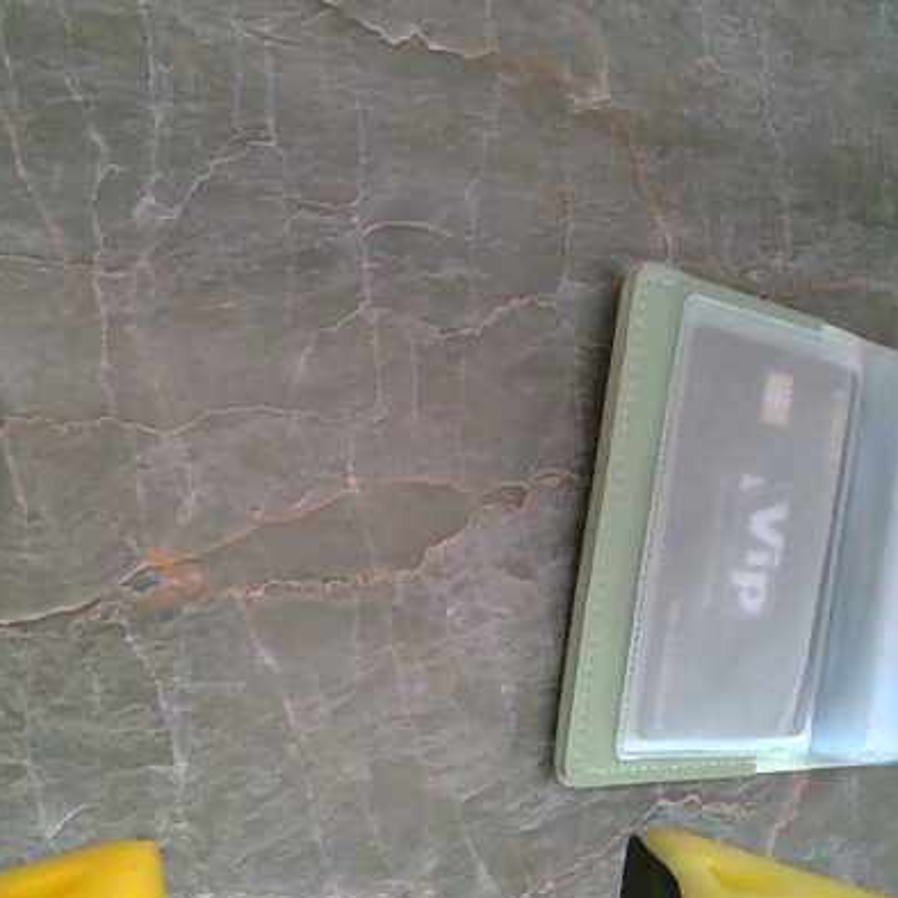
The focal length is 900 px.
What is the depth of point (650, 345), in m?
0.175
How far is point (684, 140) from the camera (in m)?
0.186
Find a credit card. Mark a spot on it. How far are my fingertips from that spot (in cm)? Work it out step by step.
Where the fingertips would meet: at (392, 881), depth ≈ 9.4 cm
Credit card: at (753, 466), depth ≈ 19.0 cm
Ahead = object depth − fingertip depth = 19.0 − 9.4 = 9.6 cm
Right of the fingertips ≈ 7.8 cm
Down from the fingertips ≈ -5.2 cm
Distance = √(ahead² + right² + down²) = √(9.6² + 7.8² + (-5.2)²) = 13.4 cm
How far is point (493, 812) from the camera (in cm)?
17.6
